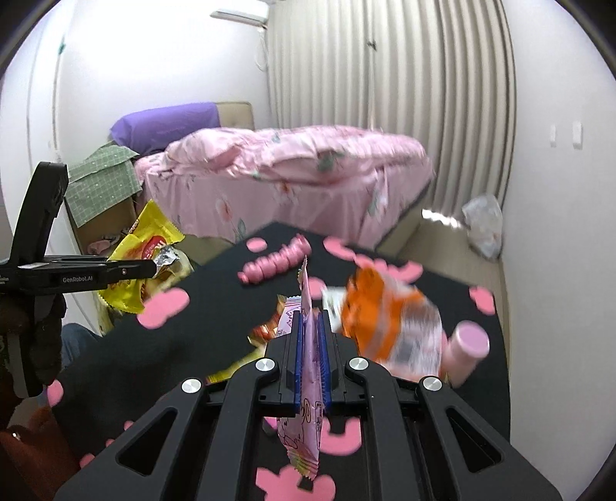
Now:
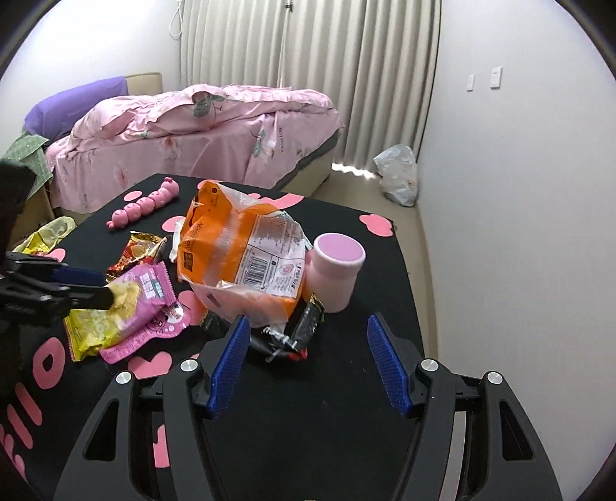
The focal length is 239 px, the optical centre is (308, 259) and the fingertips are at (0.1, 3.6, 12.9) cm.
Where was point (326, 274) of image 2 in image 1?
[461, 361]
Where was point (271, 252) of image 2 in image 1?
[416, 335]
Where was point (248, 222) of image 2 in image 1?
[397, 306]
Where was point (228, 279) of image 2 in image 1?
[383, 356]
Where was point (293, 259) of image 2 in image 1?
[433, 344]
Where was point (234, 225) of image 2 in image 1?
[386, 308]
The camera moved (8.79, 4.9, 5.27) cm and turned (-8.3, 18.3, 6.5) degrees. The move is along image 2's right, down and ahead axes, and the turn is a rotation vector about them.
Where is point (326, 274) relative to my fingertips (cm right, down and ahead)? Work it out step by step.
Match in image 1: (461, 361)
Lens distortion: too large to triangulate
Depth by eye ≈ 21.5 cm
Right of the camera = (x − centre x) × depth / focal length = (326 − 308) × 21.5 / 239 = 1.6 cm
Down from the camera = (y − centre y) × depth / focal length = (274 − 259) × 21.5 / 239 = 1.3 cm
Offset = (right, down, depth) − fingertips = (1.6, 1.3, 21.5) − (0.1, 3.6, 12.9) = (1.5, -2.3, 8.6) cm
Would closing now pinch that exact spot? no
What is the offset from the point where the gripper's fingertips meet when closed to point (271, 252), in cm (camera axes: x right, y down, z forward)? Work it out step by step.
Match in image 1: (416, 335)
Lens distortion: too large to triangulate
Depth by eye ≈ 24.5 cm
Right of the camera = (x − centre x) × depth / focal length = (271 − 308) × 24.5 / 239 = -3.8 cm
Down from the camera = (y − centre y) × depth / focal length = (252 − 259) × 24.5 / 239 = -0.7 cm
Offset = (right, down, depth) − fingertips = (-3.8, -0.7, 24.5) − (0.1, 3.6, 12.9) = (-3.9, -4.3, 11.6) cm
Would closing now pinch that exact spot? no
